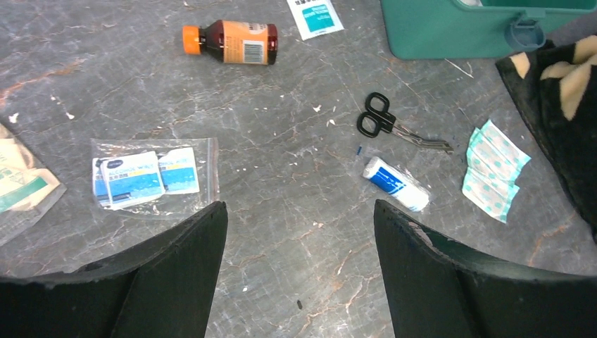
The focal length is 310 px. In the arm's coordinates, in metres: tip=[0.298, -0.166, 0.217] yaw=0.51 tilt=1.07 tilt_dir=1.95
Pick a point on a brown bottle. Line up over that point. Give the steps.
Brown bottle: at (229, 41)
Going straight down, the gripper lands at: (256, 217)
Error right in the image: about -0.038 m
Error up in the image: about 0.183 m
Image right, in the arm's axes = (cos(yaw), sin(yaw)) = (cos(0.51), sin(0.51)) = (0.873, 0.488)
Image up, in the arm's axes = (-sin(yaw), cos(yaw)) = (-0.488, 0.873)
Move = error right * image right + error up * image up = -0.038 * (0.873, 0.488) + 0.183 * (-0.488, 0.873) = (-0.122, 0.141) m
Target = tip + move = (0.298, -0.166) + (-0.122, 0.141) = (0.176, -0.025) m
Distance to move = sqrt((-0.122)^2 + 0.141^2) = 0.186 m
Lined up already (within 0.02 m)? 0.186 >= 0.02, so no
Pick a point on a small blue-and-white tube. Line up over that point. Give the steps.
Small blue-and-white tube: at (395, 184)
Going straight down, the gripper lands at: (256, 217)
Error right in the image: about 0.161 m
Error up in the image: about 0.038 m
Image right, in the arm's axes = (cos(yaw), sin(yaw)) = (cos(0.51), sin(0.51)) = (0.873, 0.488)
Image up, in the arm's axes = (-sin(yaw), cos(yaw)) = (-0.488, 0.873)
Move = error right * image right + error up * image up = 0.161 * (0.873, 0.488) + 0.038 * (-0.488, 0.873) = (0.122, 0.112) m
Target = tip + move = (0.298, -0.166) + (0.122, 0.112) = (0.420, -0.054) m
Distance to move = sqrt(0.122^2 + 0.112^2) = 0.166 m
Lined up already (within 0.02 m)? 0.166 >= 0.02, so no
